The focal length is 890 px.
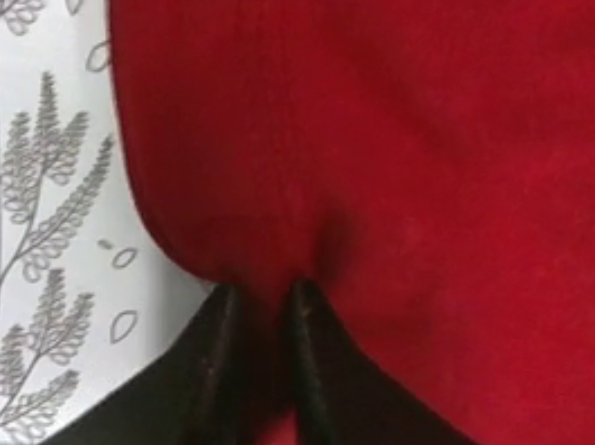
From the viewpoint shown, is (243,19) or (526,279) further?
(526,279)

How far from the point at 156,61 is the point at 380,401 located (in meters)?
0.065

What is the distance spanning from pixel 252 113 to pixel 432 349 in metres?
0.053

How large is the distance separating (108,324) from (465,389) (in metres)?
0.064

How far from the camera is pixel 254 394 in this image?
15.0 cm

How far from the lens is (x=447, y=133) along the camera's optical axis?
0.457 ft

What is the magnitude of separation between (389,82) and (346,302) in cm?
3.8

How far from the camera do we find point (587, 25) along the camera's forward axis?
133 millimetres

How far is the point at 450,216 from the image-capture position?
0.145 metres

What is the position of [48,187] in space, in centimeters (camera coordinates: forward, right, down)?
(14.2, -4.0, -0.6)

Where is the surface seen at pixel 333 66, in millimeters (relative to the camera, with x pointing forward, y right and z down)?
(133, 5, -24)

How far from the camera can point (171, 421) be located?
0.088m

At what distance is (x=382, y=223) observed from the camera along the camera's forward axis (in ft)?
0.471

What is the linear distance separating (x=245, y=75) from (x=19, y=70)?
3.5 cm

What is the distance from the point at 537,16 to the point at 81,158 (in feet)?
0.243

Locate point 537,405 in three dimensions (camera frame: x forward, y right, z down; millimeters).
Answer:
(161, 43, 33)

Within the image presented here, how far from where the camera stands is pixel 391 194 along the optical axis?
142 millimetres

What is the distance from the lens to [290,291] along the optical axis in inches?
5.67

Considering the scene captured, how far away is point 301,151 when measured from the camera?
13.8cm
